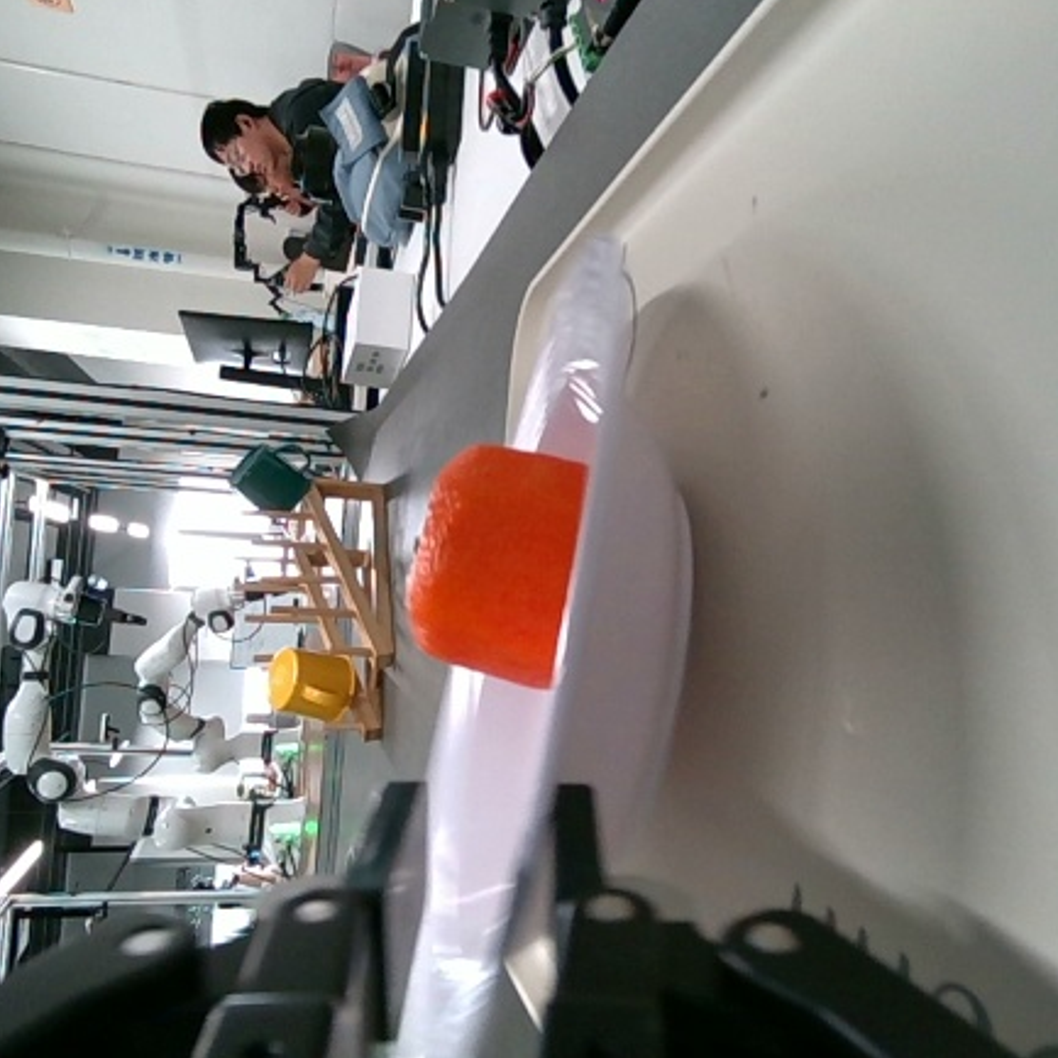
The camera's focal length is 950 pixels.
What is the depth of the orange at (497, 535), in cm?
23.4
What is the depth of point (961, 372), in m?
0.142
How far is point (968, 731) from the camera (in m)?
0.132
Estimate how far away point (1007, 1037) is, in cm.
12.0
